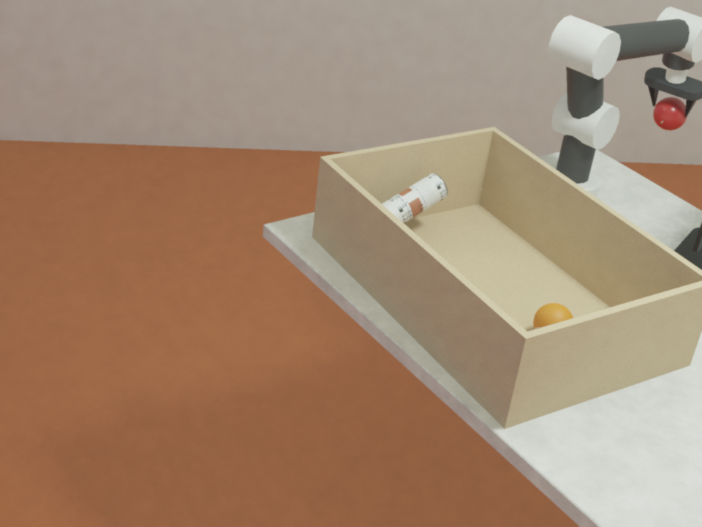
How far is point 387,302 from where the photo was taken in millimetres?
1897

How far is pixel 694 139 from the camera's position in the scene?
15.404 ft

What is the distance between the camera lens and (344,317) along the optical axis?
11.499 ft

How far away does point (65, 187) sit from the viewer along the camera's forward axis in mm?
4011

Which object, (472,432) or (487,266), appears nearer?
(487,266)

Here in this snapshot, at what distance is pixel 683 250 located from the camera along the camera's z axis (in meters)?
2.178

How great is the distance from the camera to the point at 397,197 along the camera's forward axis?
2057 mm

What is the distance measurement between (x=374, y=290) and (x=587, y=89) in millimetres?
631

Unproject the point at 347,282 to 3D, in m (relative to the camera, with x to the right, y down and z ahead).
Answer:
(-0.006, 0.035, 1.968)

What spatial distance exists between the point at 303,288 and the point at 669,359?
1929 millimetres

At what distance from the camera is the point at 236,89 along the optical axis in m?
4.290

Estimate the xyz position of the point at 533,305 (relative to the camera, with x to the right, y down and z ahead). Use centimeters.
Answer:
(32.5, 7.5, 196.5)

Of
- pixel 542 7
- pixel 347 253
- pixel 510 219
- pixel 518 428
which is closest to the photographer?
pixel 518 428

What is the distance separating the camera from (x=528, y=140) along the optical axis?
4590 mm

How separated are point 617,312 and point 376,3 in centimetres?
274.1

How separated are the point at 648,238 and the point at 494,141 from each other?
427 mm

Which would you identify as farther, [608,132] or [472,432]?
[472,432]
